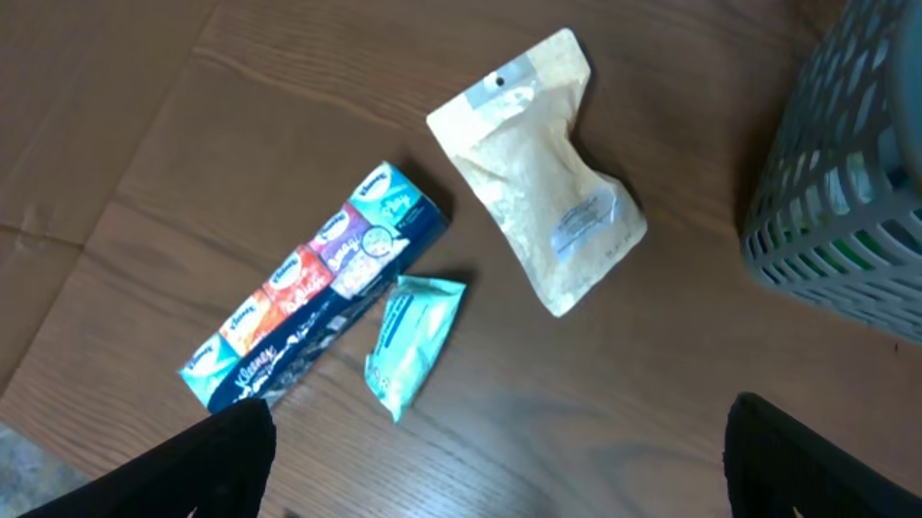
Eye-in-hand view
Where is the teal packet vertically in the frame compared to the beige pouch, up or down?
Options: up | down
down
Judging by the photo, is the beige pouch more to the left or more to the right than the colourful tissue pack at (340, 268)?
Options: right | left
right
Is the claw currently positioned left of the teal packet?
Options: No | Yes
No
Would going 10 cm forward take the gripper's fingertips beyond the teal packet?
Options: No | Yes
No
